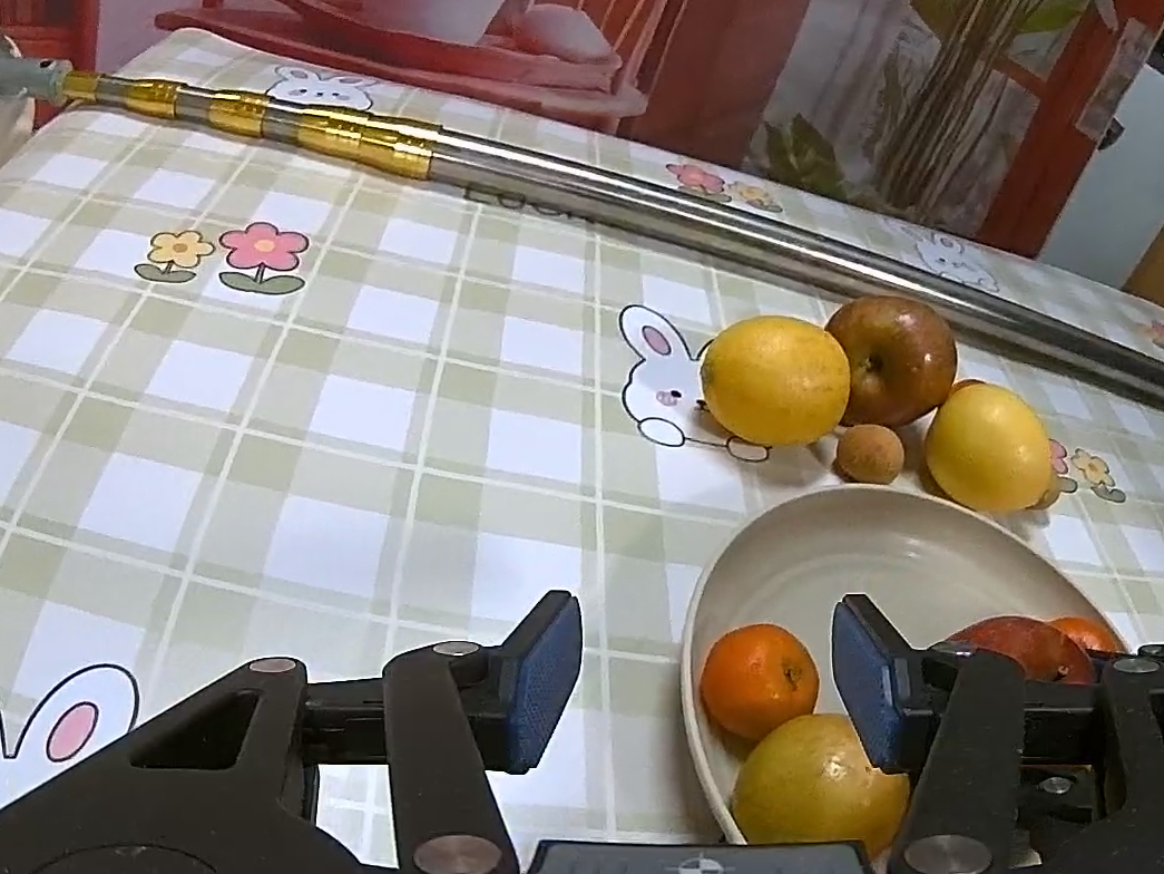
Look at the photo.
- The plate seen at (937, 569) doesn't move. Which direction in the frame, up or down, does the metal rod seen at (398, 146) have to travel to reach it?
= down
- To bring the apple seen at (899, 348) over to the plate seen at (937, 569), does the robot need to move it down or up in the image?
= down
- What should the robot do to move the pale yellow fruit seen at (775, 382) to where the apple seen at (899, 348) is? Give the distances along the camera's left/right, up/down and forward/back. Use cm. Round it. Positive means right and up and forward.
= 6, 2, 4
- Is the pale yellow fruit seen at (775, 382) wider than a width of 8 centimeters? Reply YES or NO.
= NO.
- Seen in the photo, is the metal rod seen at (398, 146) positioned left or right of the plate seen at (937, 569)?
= left
